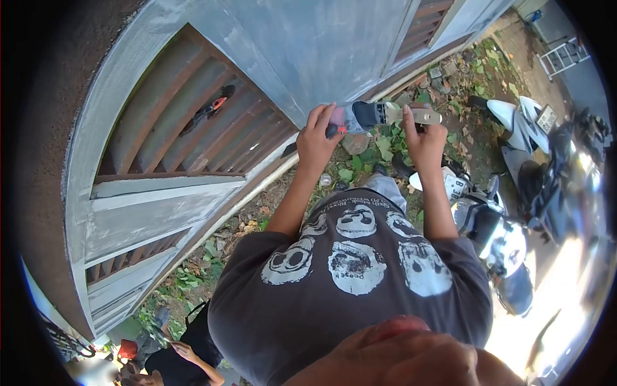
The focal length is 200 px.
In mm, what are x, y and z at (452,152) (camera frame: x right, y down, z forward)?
(1170, -334, 1398)

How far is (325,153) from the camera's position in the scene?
1.384ft

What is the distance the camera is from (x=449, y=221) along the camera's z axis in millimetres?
358

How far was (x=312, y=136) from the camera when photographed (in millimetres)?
403

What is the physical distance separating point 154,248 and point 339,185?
4.445ft

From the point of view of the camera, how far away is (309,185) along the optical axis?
1.455 feet

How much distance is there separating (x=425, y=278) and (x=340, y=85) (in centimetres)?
69.5

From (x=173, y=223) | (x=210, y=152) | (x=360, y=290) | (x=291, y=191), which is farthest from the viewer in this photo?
(x=173, y=223)

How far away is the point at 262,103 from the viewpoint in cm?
51.9

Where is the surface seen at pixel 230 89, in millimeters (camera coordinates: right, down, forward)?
(-218, -255, 412)

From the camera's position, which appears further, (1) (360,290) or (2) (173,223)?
(2) (173,223)

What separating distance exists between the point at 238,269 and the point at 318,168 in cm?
26.3

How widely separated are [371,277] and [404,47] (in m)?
1.032

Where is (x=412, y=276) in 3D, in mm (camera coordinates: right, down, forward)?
(129, 115, 228)

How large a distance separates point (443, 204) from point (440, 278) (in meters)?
0.176

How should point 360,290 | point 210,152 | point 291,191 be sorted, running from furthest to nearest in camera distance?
point 210,152
point 291,191
point 360,290

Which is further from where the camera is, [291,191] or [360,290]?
[291,191]

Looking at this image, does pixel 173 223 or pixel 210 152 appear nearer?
pixel 210 152

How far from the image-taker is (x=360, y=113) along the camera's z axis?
0.426 meters

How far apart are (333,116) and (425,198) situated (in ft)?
0.843

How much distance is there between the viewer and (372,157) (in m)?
1.452

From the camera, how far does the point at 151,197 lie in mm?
376

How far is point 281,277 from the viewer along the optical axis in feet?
0.794
